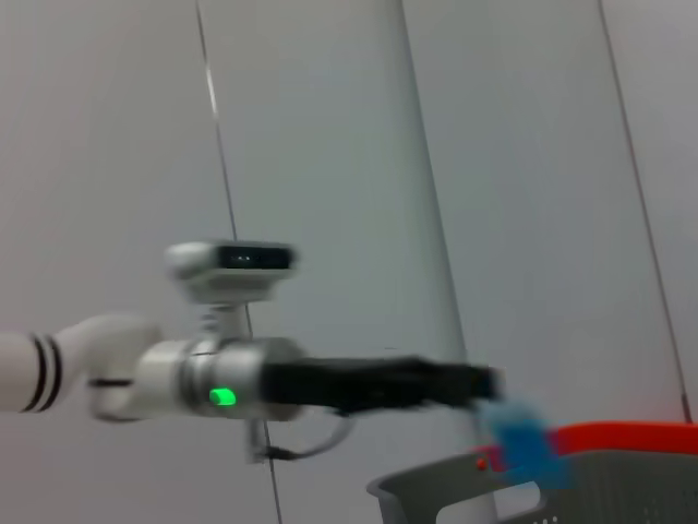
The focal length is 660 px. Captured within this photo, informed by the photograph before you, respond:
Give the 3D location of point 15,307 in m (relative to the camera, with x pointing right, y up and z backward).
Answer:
(-0.403, -0.051, -0.791)

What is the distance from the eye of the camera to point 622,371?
2.045 ft

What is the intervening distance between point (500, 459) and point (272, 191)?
1.558 feet

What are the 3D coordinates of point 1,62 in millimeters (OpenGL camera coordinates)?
(-433, 246, -813)

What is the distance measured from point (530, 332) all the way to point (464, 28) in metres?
0.36

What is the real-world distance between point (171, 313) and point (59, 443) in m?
0.20

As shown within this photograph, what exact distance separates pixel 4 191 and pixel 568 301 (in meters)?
0.66

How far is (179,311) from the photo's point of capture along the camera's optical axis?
0.85m

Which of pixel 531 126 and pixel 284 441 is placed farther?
pixel 284 441

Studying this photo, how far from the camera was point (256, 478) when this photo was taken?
0.87 metres

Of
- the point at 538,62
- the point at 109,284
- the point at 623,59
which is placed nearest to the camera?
the point at 623,59

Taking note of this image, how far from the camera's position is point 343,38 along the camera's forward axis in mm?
925

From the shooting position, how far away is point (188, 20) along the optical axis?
2.897 ft

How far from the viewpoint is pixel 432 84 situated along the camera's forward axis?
2.783 ft

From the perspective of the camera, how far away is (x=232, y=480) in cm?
85.7

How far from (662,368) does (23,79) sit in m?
0.78

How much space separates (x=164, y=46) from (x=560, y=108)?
519 millimetres

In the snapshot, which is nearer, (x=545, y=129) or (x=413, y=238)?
(x=545, y=129)

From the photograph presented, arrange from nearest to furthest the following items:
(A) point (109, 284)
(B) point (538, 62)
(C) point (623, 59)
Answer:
(C) point (623, 59)
(B) point (538, 62)
(A) point (109, 284)

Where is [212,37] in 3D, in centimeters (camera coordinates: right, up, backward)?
(-19.2, 30.3, -88.9)

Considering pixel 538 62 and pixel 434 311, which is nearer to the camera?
pixel 538 62

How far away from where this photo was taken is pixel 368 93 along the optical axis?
0.93 m

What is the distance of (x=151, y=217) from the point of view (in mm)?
850
